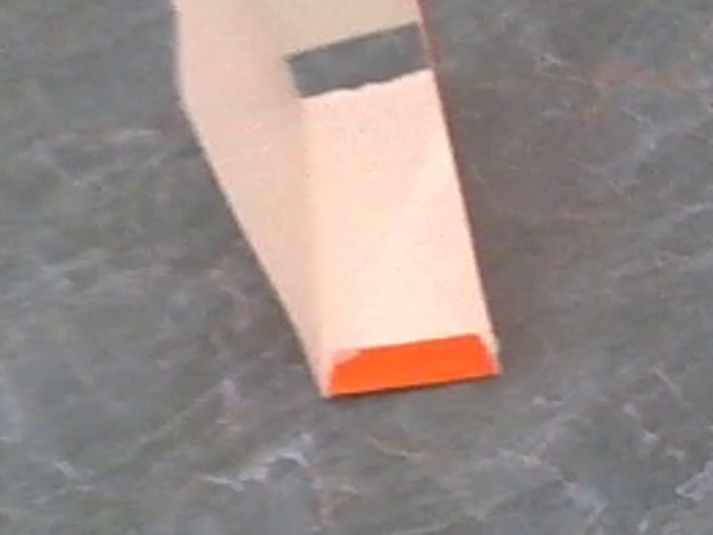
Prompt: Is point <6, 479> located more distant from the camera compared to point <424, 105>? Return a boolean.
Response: False

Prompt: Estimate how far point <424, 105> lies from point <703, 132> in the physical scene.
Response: 4 inches

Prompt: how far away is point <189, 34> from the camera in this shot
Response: 12 inches

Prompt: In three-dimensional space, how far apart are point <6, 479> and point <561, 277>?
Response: 7 inches

